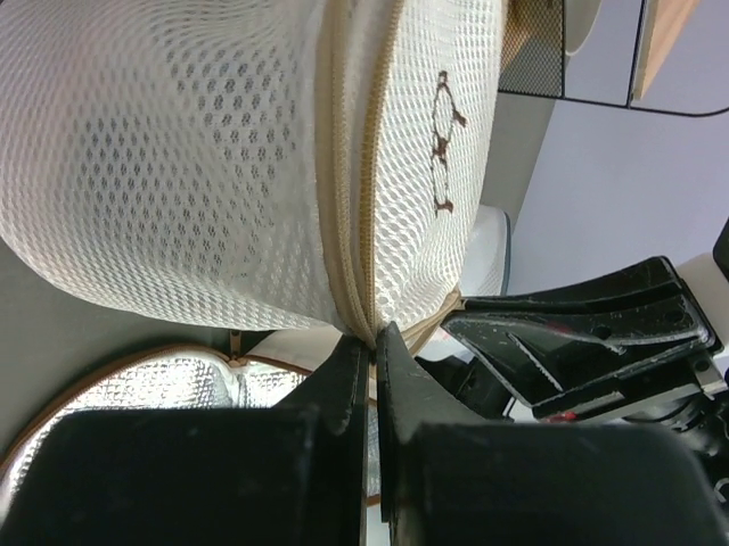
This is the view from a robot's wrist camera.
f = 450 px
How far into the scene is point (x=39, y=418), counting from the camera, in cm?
It's 25.4 cm away.
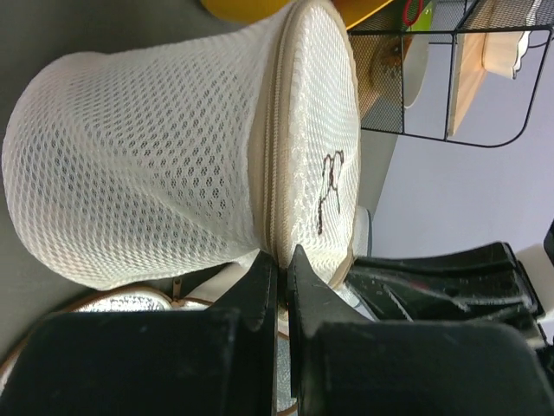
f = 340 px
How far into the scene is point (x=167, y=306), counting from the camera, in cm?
It's 34.1 cm away.
